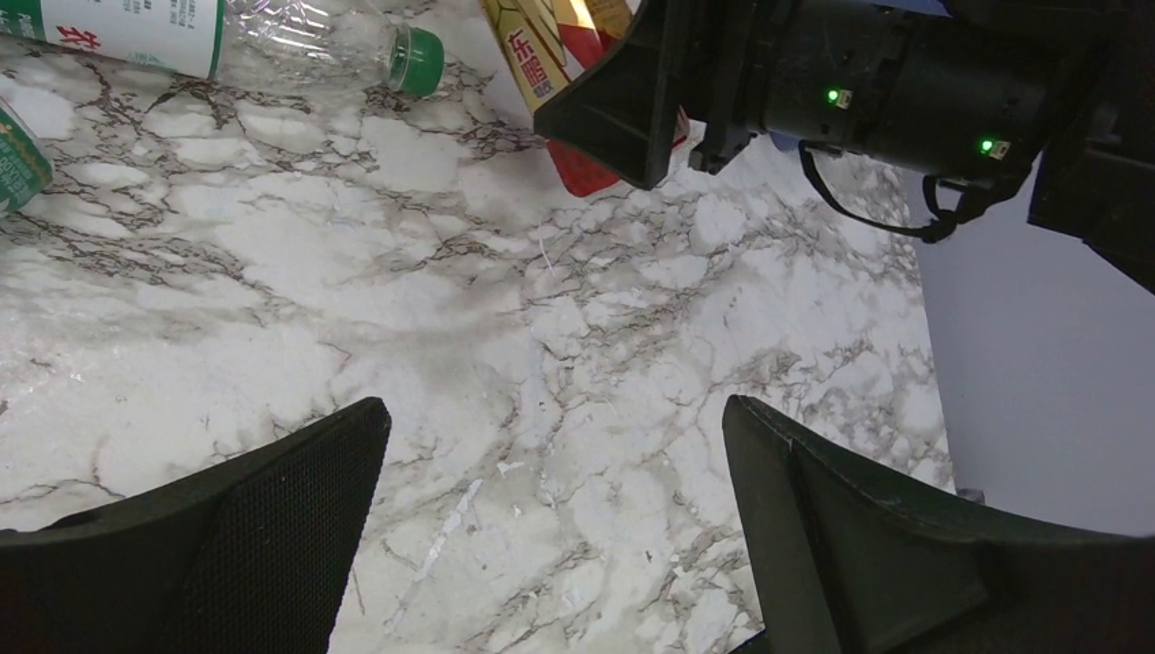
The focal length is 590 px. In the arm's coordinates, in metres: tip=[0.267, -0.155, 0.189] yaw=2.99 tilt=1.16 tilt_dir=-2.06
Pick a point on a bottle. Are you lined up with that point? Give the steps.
Bottle: pixel (270, 47)
Where the gripper would land, going straight down: (342, 422)
Gap right in the image ≈ -0.048 m
Gap up in the image ≈ 0.184 m
Image right, in the arm's axes = (cos(yaw), sin(yaw)) = (cos(2.99), sin(2.99)) = (-0.989, 0.151)
Image up, in the arm's axes = (-sin(yaw), cos(yaw)) = (-0.151, -0.989)
Move = gap right × image right + gap up × image up = -0.048 × (-0.989, 0.151) + 0.184 × (-0.151, -0.989) = (0.020, -0.189) m
Target = tip + move = (0.267, -0.155) + (0.020, -0.189) = (0.287, -0.344) m
Length of the move = √(0.020² + (-0.189)²) = 0.190 m
Lined up (within 0.02 m)? 0.190 ≥ 0.02, so no
